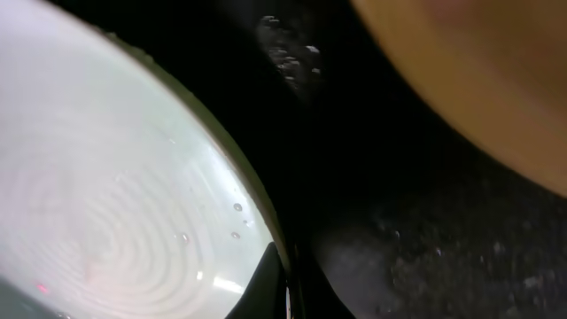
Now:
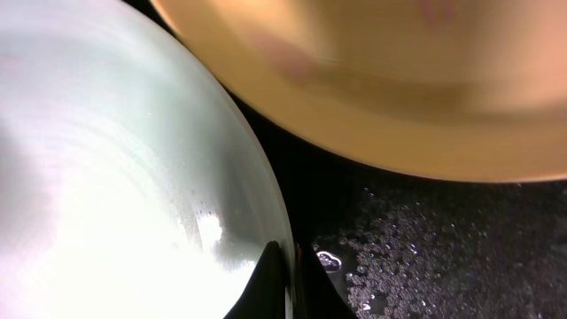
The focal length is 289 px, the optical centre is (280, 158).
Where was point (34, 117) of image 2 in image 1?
out of view
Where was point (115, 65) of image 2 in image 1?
out of view
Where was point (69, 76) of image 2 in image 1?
out of view
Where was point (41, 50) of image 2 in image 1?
out of view
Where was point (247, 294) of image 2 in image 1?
on the gripper
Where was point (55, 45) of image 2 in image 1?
out of view
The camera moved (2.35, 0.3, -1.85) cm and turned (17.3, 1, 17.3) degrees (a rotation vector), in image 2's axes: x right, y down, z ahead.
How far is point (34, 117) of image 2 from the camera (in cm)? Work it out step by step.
In image 1: out of view, so can't triangulate
Depth by eye ≈ 9.9 cm
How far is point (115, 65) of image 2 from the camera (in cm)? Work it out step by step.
In image 1: out of view, so can't triangulate
Depth by eye ≈ 9.2 cm
